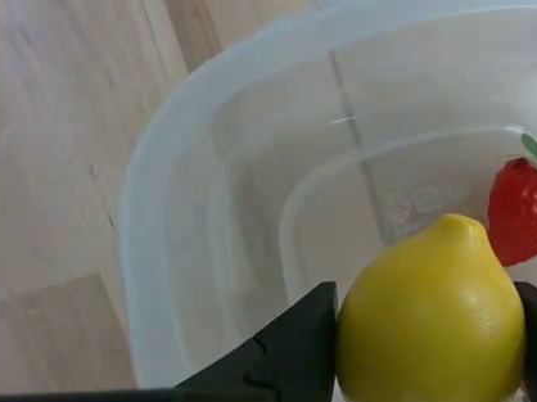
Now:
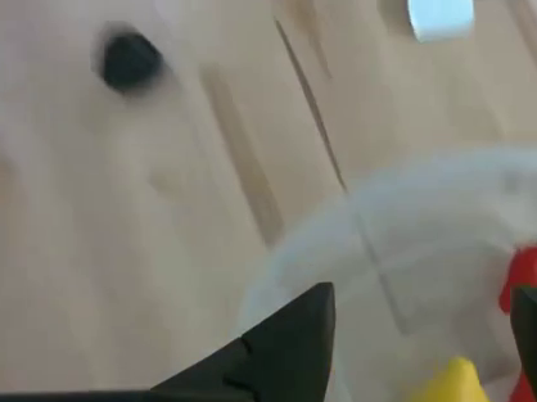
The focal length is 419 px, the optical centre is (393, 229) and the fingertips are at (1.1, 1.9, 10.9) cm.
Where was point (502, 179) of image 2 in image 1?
out of view
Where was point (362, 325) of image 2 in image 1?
[333, 226]
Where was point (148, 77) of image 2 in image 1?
out of view
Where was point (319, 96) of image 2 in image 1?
out of view
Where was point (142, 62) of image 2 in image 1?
out of view
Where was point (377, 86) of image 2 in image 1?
out of view
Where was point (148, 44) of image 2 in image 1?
out of view
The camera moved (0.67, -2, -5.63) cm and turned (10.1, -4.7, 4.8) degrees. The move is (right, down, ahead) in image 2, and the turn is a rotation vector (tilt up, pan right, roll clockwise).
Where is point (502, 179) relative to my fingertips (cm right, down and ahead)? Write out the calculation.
Same point in image 1: out of view, so can't triangulate
Estimated depth ≈ 21.6 cm
Right of the camera = (x - centre x) * depth / focal length = (502 - 393) * 21.6 / 419 = 5.6 cm
Down from the camera = (y - centre y) * depth / focal length = (179 - 229) * 21.6 / 419 = -2.6 cm
From the fingertips = (right, down, depth) - fingertips = (5.6, -2.6, 21.6) - (1.1, 1.9, 10.9) = (4.5, -4.5, 10.7) cm
Is that point where the fingertips would close? no
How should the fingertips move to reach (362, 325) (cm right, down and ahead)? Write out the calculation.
Same point in image 1: (333, 226)
Lens distortion: small
Corrected for the turn = (333, 226) rotated by (-10.1, 4.7, -4.8) degrees = (370, 304)
Disparity in y = 304 - 325 = -21 px
Pixels from centre = 304 - 229 = 75 px
Depth = (focal length * move down - pixels from centre * move ahead) / disparity = (419 * (-2) - 75 * (-5.63)) / (-21) = (-838 - (-422.25)) / (-21) = -415.75 / (-21) = 19.8 cm
Right of the camera = (x - centre x) * depth / focal length = (362 - 393) * 19.8 / 419 = -1.5 cm
Down from the camera = (y - centre y) * depth / focal length = (325 - 229) * 19.8 / 419 = 4.5 cm
From the fingertips = (right, down, depth) - fingertips = (-1.5, 4.5, 19.8) - (1.1, 1.9, 10.9) = (-2.6, 2.6, 8.9) cm
Is that point where the fingertips would close? no
